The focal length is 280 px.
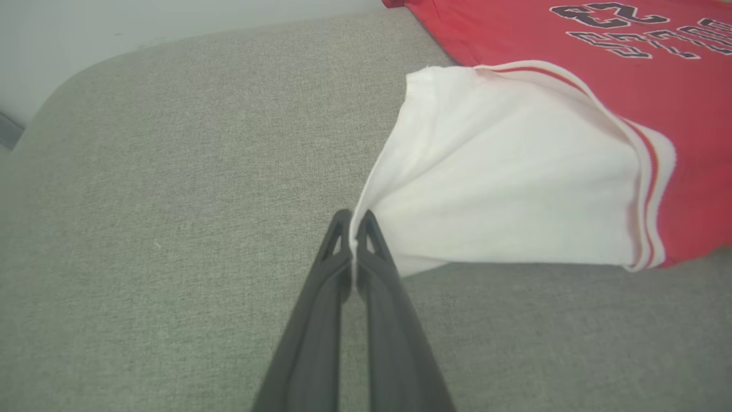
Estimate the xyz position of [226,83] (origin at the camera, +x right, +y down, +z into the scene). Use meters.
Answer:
(-0.124, -0.102, 0.248)

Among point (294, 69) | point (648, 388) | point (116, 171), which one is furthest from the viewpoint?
point (294, 69)

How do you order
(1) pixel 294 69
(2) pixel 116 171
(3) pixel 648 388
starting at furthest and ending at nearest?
(1) pixel 294 69 → (2) pixel 116 171 → (3) pixel 648 388

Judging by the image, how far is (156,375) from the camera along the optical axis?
0.461ft

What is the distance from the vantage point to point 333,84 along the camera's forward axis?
0.235 meters

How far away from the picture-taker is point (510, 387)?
132 mm

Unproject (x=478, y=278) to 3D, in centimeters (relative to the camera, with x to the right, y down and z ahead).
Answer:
(6.3, 4.5, 15.4)

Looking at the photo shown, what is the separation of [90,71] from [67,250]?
240 millimetres

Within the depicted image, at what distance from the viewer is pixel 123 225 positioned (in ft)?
0.600

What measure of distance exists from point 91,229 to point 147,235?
1.87 inches

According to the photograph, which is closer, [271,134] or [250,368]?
[250,368]

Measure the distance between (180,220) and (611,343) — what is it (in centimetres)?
25.9

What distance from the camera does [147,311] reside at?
155 millimetres

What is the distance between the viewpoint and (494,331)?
142 millimetres

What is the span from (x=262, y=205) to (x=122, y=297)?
9.7cm

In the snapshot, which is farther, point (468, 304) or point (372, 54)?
point (372, 54)

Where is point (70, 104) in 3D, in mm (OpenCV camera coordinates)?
(-298, -94, 266)

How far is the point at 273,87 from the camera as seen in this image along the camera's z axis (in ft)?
0.784

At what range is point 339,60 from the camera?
252 millimetres

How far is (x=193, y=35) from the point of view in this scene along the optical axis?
18.27 inches

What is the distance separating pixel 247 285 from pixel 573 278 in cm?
18.2

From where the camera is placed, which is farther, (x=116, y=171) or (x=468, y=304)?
(x=116, y=171)

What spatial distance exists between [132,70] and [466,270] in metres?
0.367
